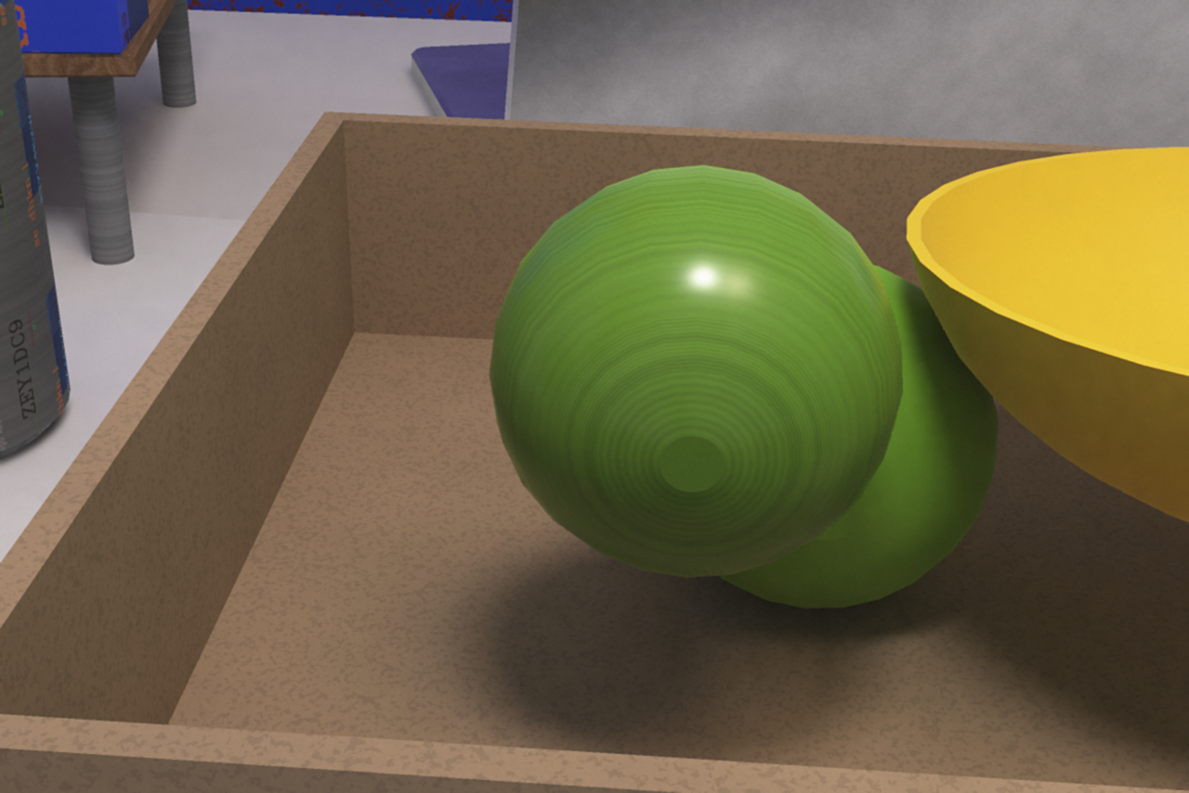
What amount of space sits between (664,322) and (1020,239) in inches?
6.38

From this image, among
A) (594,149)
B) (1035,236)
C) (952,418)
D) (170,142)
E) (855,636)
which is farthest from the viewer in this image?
(170,142)

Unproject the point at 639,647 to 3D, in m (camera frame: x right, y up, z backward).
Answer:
(0.011, -0.059, -0.377)

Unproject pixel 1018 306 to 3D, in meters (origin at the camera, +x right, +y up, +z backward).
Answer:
(0.104, 0.022, -0.393)

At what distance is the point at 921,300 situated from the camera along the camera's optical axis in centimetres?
36.6

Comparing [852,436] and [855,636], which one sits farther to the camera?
[855,636]

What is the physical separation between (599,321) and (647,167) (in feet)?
0.722

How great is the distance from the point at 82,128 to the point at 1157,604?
381mm

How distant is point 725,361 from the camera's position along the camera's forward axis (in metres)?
0.275

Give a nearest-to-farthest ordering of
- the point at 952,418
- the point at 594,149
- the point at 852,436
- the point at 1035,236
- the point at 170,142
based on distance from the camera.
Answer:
the point at 852,436 < the point at 952,418 < the point at 1035,236 < the point at 594,149 < the point at 170,142

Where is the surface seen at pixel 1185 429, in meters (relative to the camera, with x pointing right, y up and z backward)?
(0.103, -0.006, -0.278)

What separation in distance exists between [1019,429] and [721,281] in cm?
22.7

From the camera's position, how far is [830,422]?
28.2 cm

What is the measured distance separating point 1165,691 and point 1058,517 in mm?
75

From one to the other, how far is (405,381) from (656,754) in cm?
18.6

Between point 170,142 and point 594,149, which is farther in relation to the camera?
point 170,142

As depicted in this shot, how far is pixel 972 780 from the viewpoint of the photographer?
0.231 meters

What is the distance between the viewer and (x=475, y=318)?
1.705 ft

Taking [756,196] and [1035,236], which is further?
[1035,236]

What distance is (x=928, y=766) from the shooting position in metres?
0.342

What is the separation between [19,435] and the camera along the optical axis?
44.9cm

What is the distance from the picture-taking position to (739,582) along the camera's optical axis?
0.374 m

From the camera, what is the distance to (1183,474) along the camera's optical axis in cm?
28.9
